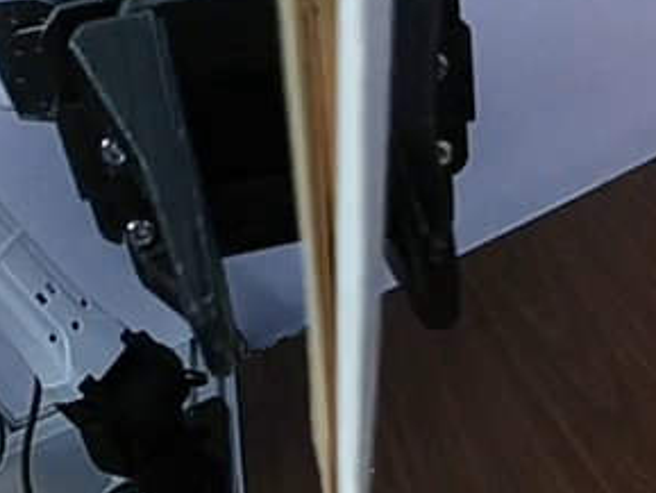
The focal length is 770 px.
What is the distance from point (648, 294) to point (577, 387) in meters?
0.101

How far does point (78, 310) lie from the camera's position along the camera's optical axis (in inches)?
19.60

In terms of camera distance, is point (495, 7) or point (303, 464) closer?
point (303, 464)

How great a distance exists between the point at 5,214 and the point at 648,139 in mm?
605

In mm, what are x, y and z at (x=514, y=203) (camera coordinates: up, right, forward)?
(42, 183, 745)

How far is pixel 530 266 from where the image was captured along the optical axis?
0.644 meters

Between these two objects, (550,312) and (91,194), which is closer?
(91,194)

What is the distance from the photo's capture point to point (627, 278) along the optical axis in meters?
0.576

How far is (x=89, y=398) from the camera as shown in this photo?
48.8cm

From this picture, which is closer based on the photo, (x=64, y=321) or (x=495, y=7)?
(x=64, y=321)

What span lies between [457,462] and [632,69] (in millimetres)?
428

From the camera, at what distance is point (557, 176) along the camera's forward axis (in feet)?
2.423

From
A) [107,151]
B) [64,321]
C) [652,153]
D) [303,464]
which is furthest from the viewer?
[652,153]

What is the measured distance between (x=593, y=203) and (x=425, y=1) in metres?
0.567

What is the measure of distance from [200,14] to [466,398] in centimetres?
44.5

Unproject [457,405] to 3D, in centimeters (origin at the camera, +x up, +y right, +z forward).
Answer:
(-11.7, 9.5, 55.4)

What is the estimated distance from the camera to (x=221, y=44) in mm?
167

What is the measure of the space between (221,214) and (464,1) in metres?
0.525

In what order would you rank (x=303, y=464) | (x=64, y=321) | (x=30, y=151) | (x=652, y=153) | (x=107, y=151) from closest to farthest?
(x=107, y=151) → (x=64, y=321) → (x=303, y=464) → (x=30, y=151) → (x=652, y=153)

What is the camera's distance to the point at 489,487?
48.0 cm

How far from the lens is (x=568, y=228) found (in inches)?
26.10

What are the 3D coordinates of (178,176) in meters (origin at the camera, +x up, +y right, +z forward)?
(0.013, -0.027, 0.136)

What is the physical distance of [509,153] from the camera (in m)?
0.721
